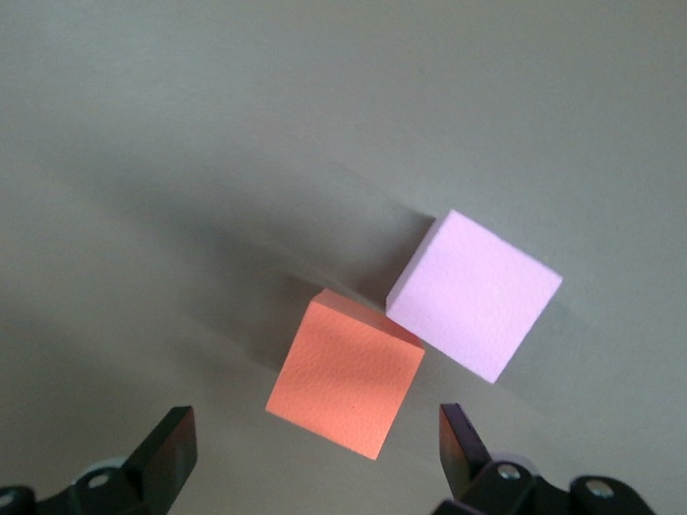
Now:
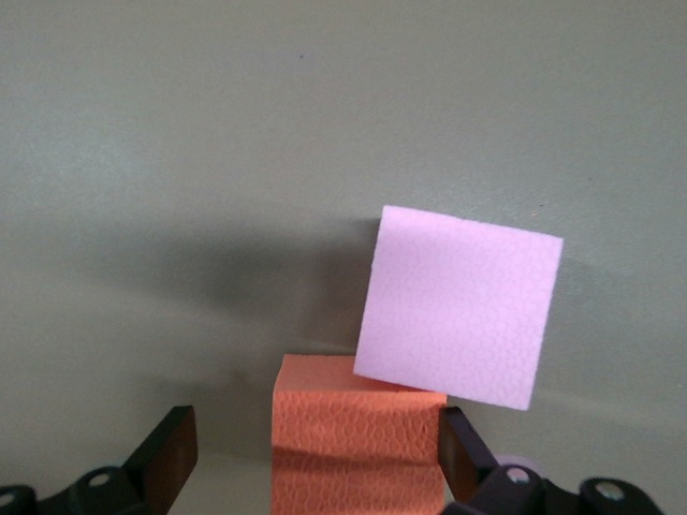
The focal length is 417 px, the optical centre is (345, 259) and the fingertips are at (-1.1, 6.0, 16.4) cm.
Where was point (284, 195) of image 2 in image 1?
[368, 172]
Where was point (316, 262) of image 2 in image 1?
[372, 230]
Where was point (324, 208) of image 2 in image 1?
[394, 193]
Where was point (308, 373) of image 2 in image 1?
[337, 302]
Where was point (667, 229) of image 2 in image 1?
[637, 304]
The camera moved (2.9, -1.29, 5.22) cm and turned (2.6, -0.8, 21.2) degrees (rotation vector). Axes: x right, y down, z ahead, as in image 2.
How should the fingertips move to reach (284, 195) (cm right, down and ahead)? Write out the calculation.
In image 1: (368, 172)
Lens distortion: small
Without the rotation = (368, 172) rotated by (-2.6, 0.8, -21.2) degrees = (344, 188)
Shift in x = 344 - 284 = 60 px
Pixels from centre = 344 - 345 = -1 px
Depth = (focal length * move right - pixels from centre * move ahead) / shift = (417 * 2.9 - (-1) * 5.22) / 60 = (1209.3 - (-5.22)) / 60 = 1214.52 / 60 = 20.2 cm
Right of the camera = (x - centre x) * depth / focal length = (284 - 345) * 20.2 / 417 = -3.0 cm
Down from the camera = (y - centre y) * depth / focal length = (195 - 259) * 20.2 / 417 = -3.1 cm
From the fingertips = (right, down, depth) - fingertips = (-3.0, -3.1, 20.2) - (-1.1, 6.0, 16.4) = (-1.9, -9.1, 3.8) cm
Would closing now pinch that exact spot? no
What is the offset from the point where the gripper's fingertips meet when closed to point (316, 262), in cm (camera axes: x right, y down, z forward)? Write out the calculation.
In image 1: (372, 230)
Lens distortion: small
Without the rotation = (372, 230) rotated by (-2.6, 0.8, -21.2) degrees = (369, 240)
Shift in x = 369 - 316 = 53 px
Pixels from centre = 369 - 345 = 24 px
Depth = (focal length * move right - pixels from centre * move ahead) / shift = (417 * 2.9 - 24 * 5.22) / 53 = (1209.3 - 125.28) / 53 = 1084.02 / 53 = 20.5 cm
Right of the camera = (x - centre x) * depth / focal length = (316 - 345) * 20.5 / 417 = -1.4 cm
Down from the camera = (y - centre y) * depth / focal length = (262 - 259) * 20.5 / 417 = 0.1 cm
From the fingertips = (right, down, depth) - fingertips = (-1.4, 0.1, 20.5) - (-1.1, 6.0, 16.4) = (-0.3, -5.9, 4.1) cm
Would closing now pinch that exact spot? no
